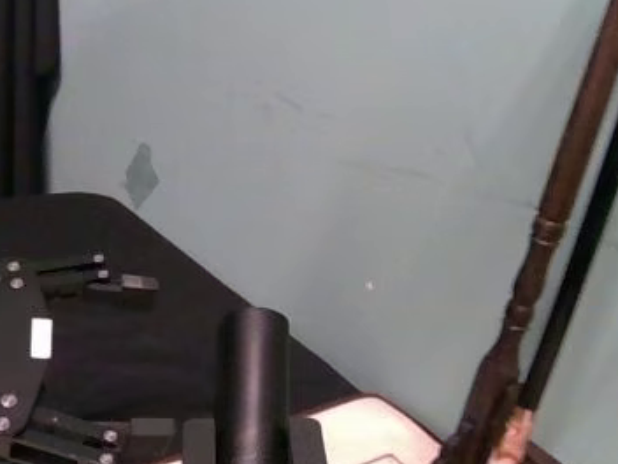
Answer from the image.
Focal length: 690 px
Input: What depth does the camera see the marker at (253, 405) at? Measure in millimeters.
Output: About 164mm from the camera.
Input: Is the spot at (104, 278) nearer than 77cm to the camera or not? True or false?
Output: true
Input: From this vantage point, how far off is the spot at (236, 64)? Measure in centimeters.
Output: Roughly 61.0cm.
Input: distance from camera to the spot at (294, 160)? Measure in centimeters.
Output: Depth: 57.2cm.
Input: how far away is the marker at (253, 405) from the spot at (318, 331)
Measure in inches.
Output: Roughly 16.3in.
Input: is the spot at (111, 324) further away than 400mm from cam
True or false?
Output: true
